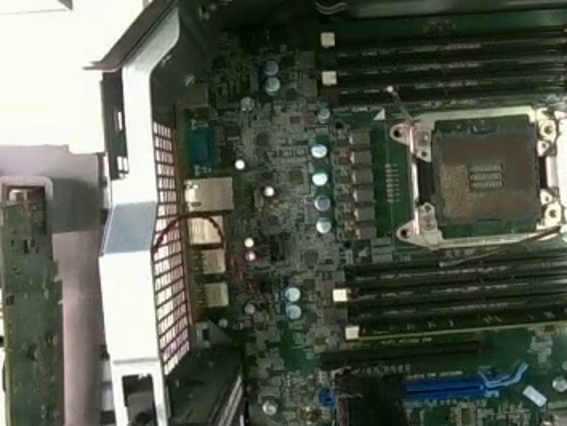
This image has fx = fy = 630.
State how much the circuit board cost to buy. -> I can't tell the price of the circuit board from the photo.
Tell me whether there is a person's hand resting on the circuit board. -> No, there isn't.
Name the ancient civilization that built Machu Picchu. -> The Inca
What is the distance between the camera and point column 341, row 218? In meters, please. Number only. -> 0.350
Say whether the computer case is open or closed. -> Open
